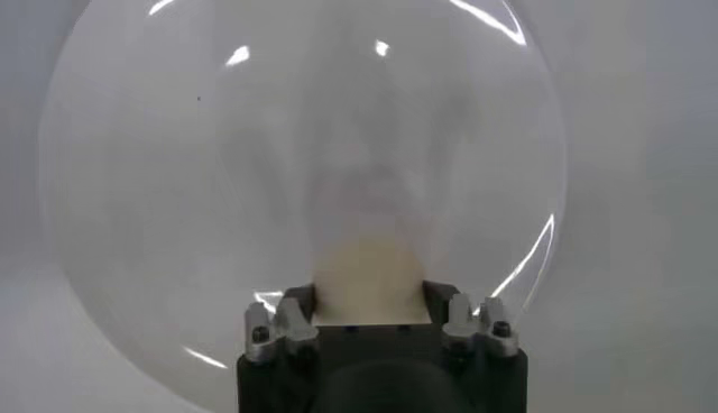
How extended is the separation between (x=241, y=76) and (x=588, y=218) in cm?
26.1

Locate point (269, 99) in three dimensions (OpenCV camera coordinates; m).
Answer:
(-0.060, -0.074, 0.241)

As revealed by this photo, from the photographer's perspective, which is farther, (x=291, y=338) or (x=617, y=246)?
(x=617, y=246)

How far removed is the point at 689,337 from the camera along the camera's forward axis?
0.274 metres

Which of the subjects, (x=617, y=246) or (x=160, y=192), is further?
(x=617, y=246)

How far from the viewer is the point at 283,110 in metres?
0.243

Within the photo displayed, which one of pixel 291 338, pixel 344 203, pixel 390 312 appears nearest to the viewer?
pixel 291 338

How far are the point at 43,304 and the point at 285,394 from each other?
0.667ft

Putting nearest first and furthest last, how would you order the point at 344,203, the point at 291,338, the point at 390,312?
1. the point at 291,338
2. the point at 390,312
3. the point at 344,203

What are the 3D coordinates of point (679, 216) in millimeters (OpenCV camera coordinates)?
(239, 2, 274)

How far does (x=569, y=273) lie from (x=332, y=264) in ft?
0.563

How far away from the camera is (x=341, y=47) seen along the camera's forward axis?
244mm

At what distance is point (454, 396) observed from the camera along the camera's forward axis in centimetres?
11.7

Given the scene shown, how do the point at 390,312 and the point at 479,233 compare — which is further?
the point at 479,233

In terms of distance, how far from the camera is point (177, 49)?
0.230m

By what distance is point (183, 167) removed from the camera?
0.235 meters

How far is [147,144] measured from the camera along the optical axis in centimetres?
23.1

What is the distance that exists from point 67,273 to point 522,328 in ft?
0.964

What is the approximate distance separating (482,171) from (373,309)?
0.119 m

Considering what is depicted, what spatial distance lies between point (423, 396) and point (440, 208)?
0.504 feet

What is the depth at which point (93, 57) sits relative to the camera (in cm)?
21.5

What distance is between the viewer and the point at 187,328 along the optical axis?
0.233m

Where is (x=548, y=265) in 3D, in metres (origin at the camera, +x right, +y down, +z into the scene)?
(0.130, 0.037, 0.256)
